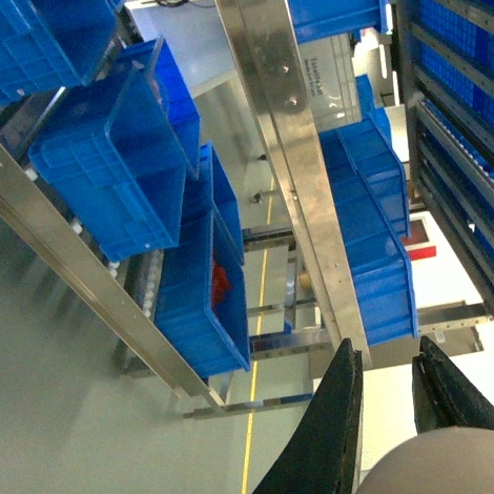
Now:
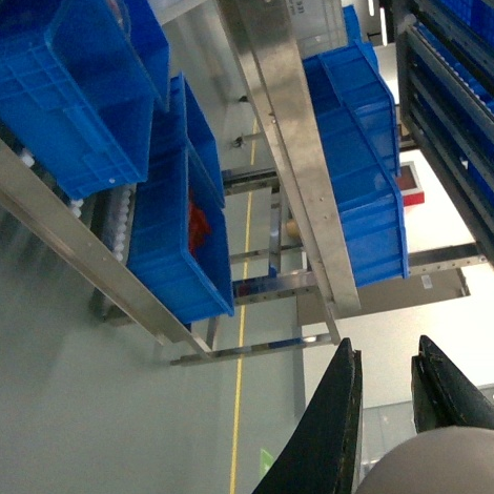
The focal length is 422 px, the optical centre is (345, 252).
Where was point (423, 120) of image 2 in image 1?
[431, 184]
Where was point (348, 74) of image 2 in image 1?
[362, 144]
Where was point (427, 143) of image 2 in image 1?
[436, 206]
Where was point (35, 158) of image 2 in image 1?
[83, 226]
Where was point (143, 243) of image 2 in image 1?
[169, 300]
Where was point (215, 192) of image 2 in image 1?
[236, 251]
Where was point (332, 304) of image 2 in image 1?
hidden
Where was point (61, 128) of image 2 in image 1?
[108, 201]
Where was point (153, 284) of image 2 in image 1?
[176, 339]
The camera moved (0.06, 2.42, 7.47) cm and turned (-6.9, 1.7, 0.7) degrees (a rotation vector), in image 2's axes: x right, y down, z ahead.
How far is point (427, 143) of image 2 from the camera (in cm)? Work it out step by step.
Match in image 1: (436, 206)
Lens distortion: small
Without the rotation = (436, 206) rotated by (6.9, -1.7, -0.7) degrees = (424, 153)
Parallax in y = 153 - 143 = 10 px
Pixels from centre = 153 - 252 = -99 px
Depth = (focal length * move down - pixels from centre * move ahead) / parallax = (422 * 2.42 - (-99) * 7.47) / 10 = (1021.24 - (-739.53)) / 10 = 1760.77 / 10 = 176.1 cm
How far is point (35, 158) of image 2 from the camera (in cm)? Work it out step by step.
Match in image 1: (83, 226)
Lens distortion: small
Without the rotation = (83, 226) rotated by (6.9, -1.7, -0.7) degrees = (61, 177)
Parallax in x = 61 - 35 = 26 px
Pixels from centre = 61 - 345 = -284 px
Depth = (focal length * move right - pixels from centre * move ahead) / parallax = (422 * 0.06 - (-284) * 7.47) / 26 = (25.32 - (-2121.48)) / 26 = 2146.8 / 26 = 82.6 cm
